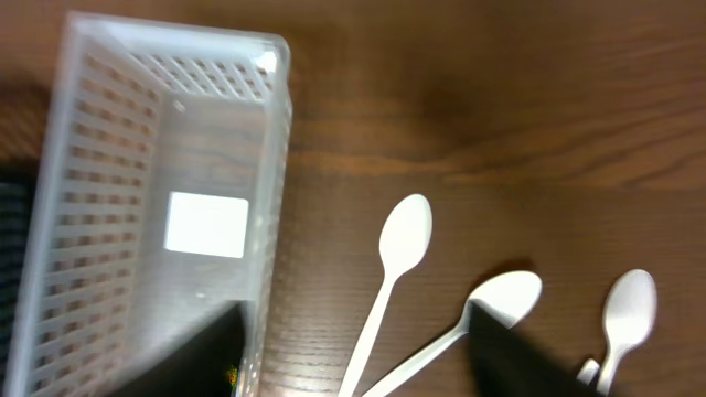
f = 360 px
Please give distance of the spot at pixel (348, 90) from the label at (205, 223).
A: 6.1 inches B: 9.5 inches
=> A
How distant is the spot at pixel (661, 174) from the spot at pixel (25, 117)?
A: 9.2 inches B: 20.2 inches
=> B
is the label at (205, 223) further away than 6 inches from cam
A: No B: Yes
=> B
